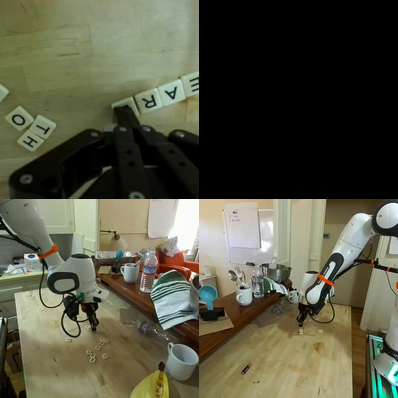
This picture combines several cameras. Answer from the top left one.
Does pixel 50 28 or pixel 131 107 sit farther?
pixel 131 107

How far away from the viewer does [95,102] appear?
17.2 cm

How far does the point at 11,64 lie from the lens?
15.2 centimetres

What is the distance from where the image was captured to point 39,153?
19.6 centimetres

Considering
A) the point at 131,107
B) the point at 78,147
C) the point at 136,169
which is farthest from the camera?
the point at 131,107

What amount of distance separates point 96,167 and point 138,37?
0.094m

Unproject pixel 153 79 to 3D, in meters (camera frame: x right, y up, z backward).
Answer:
(0.042, 0.016, -0.165)

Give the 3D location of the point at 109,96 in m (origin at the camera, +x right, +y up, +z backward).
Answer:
(0.008, 0.003, -0.170)

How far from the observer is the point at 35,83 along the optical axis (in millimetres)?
161

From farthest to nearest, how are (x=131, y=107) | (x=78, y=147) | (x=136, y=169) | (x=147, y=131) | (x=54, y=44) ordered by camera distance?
(x=131, y=107)
(x=54, y=44)
(x=147, y=131)
(x=78, y=147)
(x=136, y=169)

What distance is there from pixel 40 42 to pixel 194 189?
12.8 cm

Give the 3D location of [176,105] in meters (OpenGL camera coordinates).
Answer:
(0.065, -0.005, -0.178)

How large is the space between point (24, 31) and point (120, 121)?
93mm

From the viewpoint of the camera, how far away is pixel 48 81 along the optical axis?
161mm

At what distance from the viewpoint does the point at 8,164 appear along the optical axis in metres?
0.201

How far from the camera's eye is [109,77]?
0.530 feet

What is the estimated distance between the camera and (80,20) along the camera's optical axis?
14.0 cm

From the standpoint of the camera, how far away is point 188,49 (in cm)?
15.5

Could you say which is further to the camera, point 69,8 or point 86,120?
point 86,120

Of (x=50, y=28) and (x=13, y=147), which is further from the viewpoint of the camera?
(x=13, y=147)

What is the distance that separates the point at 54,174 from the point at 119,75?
97 mm

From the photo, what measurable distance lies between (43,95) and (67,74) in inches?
1.09

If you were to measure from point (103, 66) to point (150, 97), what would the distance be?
1.83 inches
